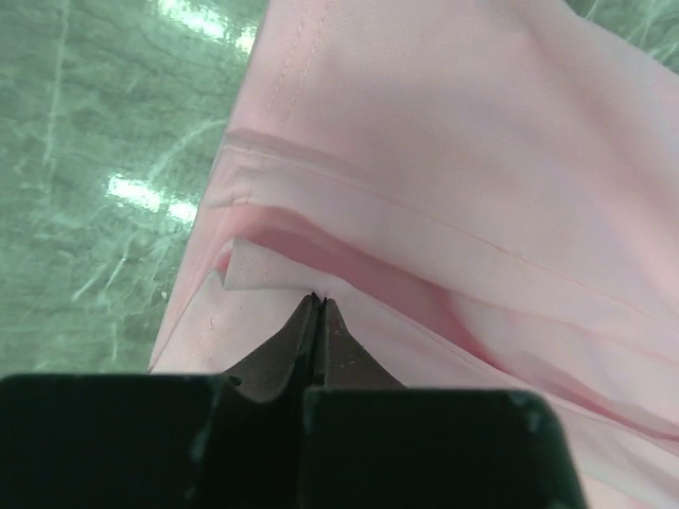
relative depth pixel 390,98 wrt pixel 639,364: -5.1 cm
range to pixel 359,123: 16.3 cm
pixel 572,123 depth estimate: 16.7 cm
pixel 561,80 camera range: 15.9 cm
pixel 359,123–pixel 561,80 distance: 8.0 cm
